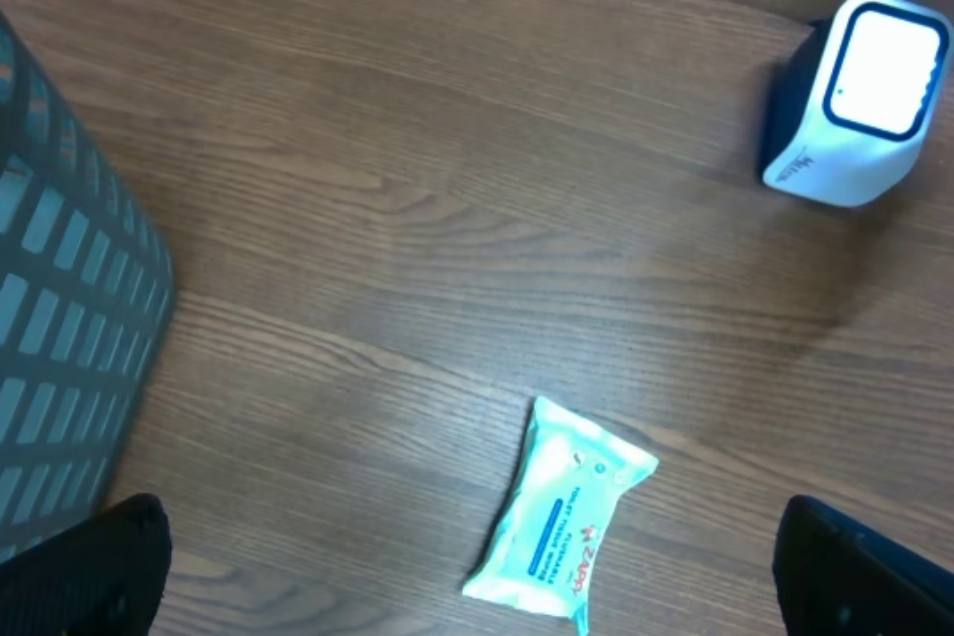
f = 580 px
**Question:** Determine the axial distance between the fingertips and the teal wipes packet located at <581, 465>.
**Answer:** 22.4 cm

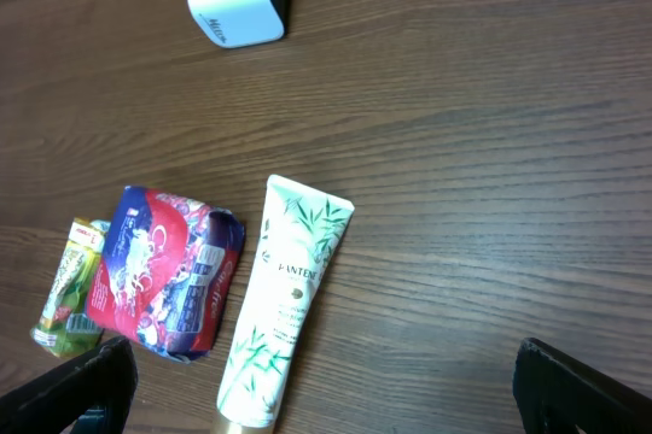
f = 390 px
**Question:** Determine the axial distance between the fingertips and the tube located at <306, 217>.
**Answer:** 20.5 cm

